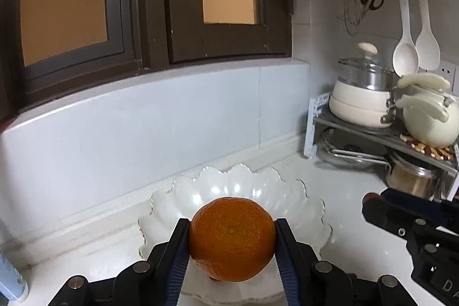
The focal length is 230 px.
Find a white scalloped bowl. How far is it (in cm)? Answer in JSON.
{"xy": [287, 200], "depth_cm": 39.8}
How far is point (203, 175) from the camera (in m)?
0.43
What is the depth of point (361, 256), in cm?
31.6
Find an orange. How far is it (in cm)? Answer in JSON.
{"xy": [233, 232], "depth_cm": 9.9}
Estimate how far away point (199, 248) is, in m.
0.10
